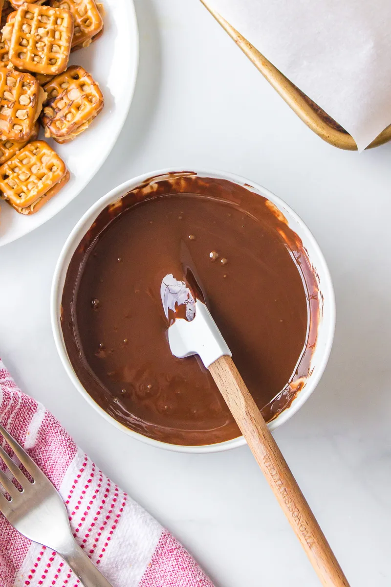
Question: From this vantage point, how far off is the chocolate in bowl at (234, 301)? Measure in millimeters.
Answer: around 368 millimeters

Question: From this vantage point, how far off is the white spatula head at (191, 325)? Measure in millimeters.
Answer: around 359 millimeters

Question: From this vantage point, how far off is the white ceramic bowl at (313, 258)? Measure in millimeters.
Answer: around 365 millimeters

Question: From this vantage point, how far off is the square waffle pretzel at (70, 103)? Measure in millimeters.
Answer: around 392 millimeters

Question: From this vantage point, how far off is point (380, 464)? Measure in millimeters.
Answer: around 401 millimeters

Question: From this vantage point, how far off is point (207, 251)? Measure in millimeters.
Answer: around 367 millimeters

